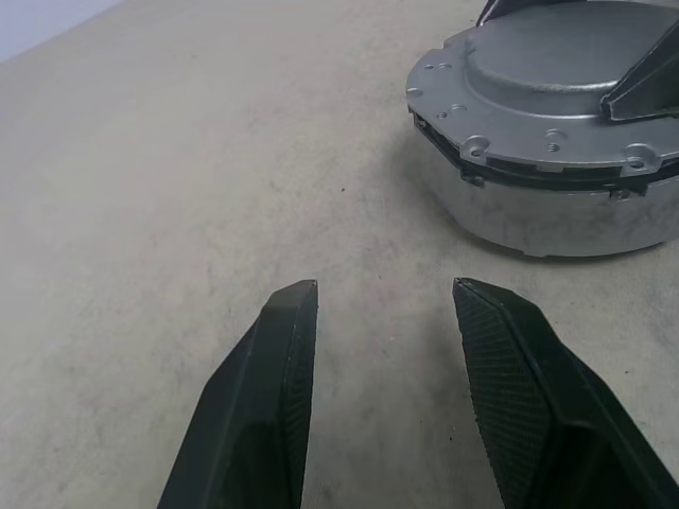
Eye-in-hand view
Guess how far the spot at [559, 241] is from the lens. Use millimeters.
100

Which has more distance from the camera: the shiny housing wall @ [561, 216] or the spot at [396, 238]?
spot at [396, 238]

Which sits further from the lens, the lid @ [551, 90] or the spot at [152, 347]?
spot at [152, 347]

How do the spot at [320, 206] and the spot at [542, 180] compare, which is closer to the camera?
spot at [542, 180]

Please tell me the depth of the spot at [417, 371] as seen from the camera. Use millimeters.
99

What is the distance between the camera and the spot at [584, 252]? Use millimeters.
102

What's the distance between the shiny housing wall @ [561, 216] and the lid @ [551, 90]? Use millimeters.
29

